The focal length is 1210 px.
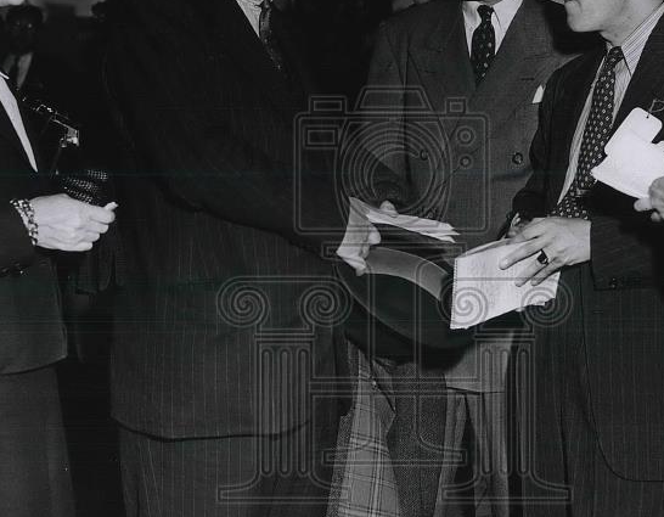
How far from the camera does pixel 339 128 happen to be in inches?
114

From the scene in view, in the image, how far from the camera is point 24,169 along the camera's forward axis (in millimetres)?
2608

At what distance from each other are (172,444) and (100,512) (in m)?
0.33

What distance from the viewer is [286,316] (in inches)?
108

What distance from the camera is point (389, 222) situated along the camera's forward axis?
287cm

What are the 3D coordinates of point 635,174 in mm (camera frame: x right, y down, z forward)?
(622, -171, 2454)

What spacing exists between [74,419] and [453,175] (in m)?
1.08

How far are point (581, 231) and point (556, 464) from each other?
0.56 metres

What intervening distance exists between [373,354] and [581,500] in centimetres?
59

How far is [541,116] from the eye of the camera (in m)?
2.93

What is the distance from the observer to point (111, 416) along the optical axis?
288 cm

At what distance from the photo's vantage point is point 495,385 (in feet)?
9.90

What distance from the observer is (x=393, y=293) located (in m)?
2.87

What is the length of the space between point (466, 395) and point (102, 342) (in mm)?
902

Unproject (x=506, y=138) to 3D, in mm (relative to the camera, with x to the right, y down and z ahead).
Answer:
(436, -300, 2999)

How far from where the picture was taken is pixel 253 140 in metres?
2.66

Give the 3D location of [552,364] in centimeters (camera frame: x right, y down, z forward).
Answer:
(52, 25, 287)

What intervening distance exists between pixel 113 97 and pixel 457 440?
120cm
